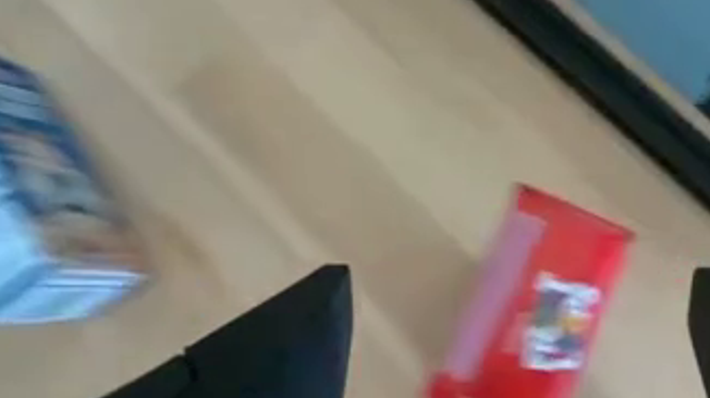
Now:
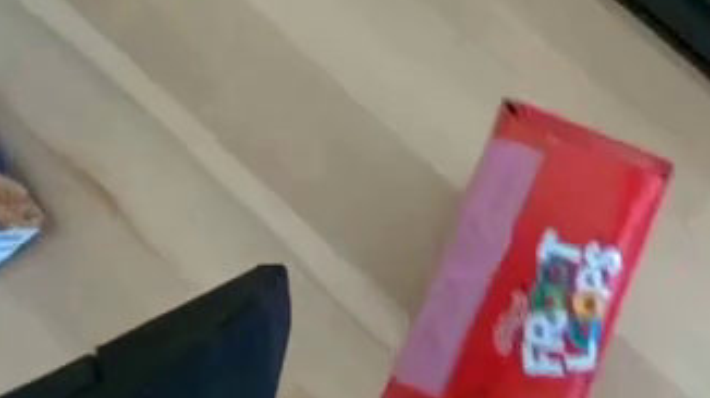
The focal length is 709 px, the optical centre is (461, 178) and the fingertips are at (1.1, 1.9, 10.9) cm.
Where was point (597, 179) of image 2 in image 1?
[583, 240]
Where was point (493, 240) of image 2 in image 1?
[509, 276]
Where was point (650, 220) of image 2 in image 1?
[619, 271]
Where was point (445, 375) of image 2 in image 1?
[470, 367]
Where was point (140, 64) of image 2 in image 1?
[233, 151]
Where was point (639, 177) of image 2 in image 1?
[612, 241]
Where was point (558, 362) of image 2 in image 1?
[550, 362]
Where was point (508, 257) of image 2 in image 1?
[517, 288]
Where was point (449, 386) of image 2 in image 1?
[472, 375]
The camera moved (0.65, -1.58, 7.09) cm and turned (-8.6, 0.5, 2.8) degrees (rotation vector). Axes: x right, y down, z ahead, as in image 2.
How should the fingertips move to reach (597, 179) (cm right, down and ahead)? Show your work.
Match in image 1: (583, 240)
Lens distortion: small
Corrected for the turn = (583, 240) rotated by (8.6, -0.5, -2.8) degrees = (577, 128)
Shift in y = 128 - 179 = -51 px
Pixels from centre = 128 - 178 = -50 px
Depth = (focal length * move down - pixels from centre * move ahead) / shift = (709 * (-1.58) - (-50) * 7.09) / (-51) = (-1120.22 - (-354.5)) / (-51) = -765.72 / (-51) = 15.0 cm
Right of the camera = (x - centre x) * depth / focal length = (597 - 461) * 15.0 / 709 = 2.9 cm
Down from the camera = (y - centre y) * depth / focal length = (179 - 178) * 15.0 / 709 = 0.0 cm
Offset = (right, down, depth) - fingertips = (2.9, 0.0, 15.0) - (1.1, 1.9, 10.9) = (1.8, -1.9, 4.1) cm
Would the fingertips close on that exact spot? no
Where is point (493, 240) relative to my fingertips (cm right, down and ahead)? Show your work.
Match in image 1: (509, 276)
Lens distortion: small
Corrected for the turn = (509, 276) rotated by (8.6, -0.5, -2.8) degrees = (504, 167)
Shift in y = 167 - 240 = -73 px
Pixels from centre = 167 - 178 = -11 px
Depth = (focal length * move down - pixels from centre * move ahead) / shift = (709 * (-1.58) - (-11) * 7.09) / (-73) = (-1120.22 - (-77.99)) / (-73) = -1042.23 / (-73) = 14.3 cm
Right of the camera = (x - centre x) * depth / focal length = (493 - 461) * 14.3 / 709 = 0.6 cm
Down from the camera = (y - centre y) * depth / focal length = (240 - 178) * 14.3 / 709 = 1.3 cm
Offset = (right, down, depth) - fingertips = (0.6, 1.3, 14.3) - (1.1, 1.9, 10.9) = (-0.5, -0.6, 3.4) cm
Would the fingertips close on that exact spot? no
